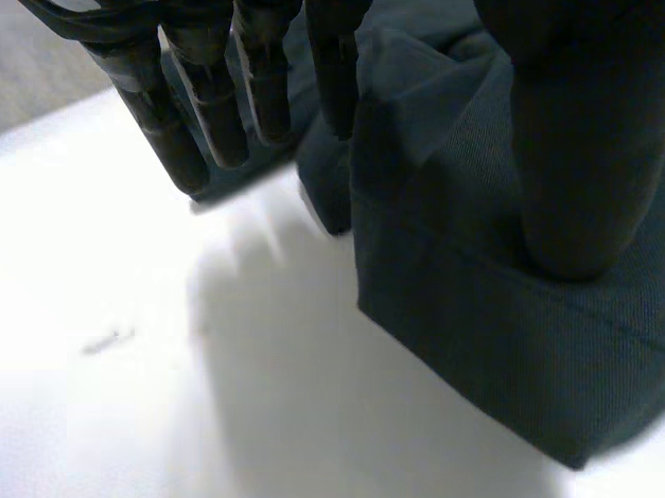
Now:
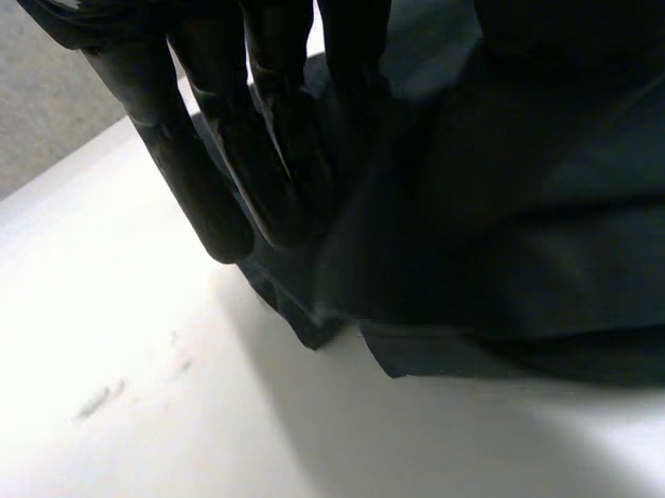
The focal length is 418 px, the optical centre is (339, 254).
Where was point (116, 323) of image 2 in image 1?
[139, 264]
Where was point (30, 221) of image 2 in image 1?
[74, 140]
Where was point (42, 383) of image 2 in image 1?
[53, 307]
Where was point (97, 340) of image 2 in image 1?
[116, 277]
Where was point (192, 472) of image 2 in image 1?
[190, 446]
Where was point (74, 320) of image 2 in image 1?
[97, 250]
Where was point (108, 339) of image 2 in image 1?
[128, 279]
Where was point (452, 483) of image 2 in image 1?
out of view
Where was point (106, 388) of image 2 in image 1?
[114, 332]
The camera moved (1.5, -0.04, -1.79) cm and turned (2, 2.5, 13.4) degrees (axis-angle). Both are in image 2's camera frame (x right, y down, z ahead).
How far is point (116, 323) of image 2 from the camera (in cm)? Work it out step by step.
Same point in image 1: (139, 264)
Lens distortion: small
With the camera's turn undone = (139, 264) rotated by (-2, -2.5, -13.4) degrees = (125, 328)
Shift in x = 125 - 116 = 9 px, too small to triangulate
Depth ≈ 24.4 cm
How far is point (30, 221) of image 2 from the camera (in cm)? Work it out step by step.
Same point in image 1: (74, 140)
Lens distortion: small
With the camera's turn undone = (74, 140) rotated by (-2, -2.5, -13.4) degrees = (31, 220)
Shift in x = 31 - 30 = 1 px, too small to triangulate
Depth ≈ 47.2 cm
